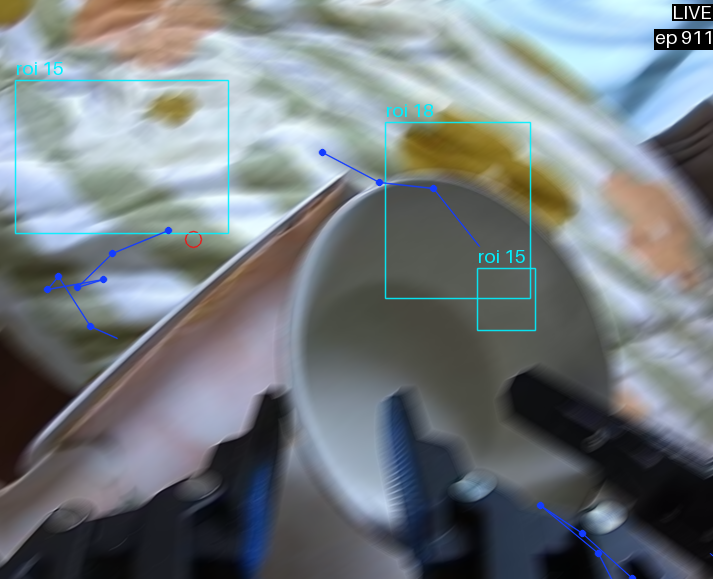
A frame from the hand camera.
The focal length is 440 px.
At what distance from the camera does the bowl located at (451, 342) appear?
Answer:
From the viewpoint of this photo, the bowl located at (451, 342) is 0.155 m away.
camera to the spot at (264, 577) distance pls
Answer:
The depth of the spot at (264, 577) is 0.144 m.
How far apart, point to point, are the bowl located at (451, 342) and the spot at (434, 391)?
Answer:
As the crow flies, the bowl located at (451, 342) to the spot at (434, 391) is 0.019 m.
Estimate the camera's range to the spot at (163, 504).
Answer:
From the lens, the spot at (163, 504) is about 0.068 m away.
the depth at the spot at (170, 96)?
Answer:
The scene depth at the spot at (170, 96) is 0.508 m.
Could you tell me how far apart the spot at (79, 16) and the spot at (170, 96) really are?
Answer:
The spot at (79, 16) and the spot at (170, 96) are 0.227 m apart.
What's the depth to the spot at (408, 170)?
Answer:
Along the camera's viewing axis, the spot at (408, 170) is 0.560 m out.
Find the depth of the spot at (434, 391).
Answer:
Judging by eye, the spot at (434, 391) is 0.150 m from the camera.
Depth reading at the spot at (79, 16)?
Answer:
The image puts the spot at (79, 16) at a depth of 0.466 m.
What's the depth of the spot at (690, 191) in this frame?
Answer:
In camera coordinates, the spot at (690, 191) has a depth of 0.878 m.
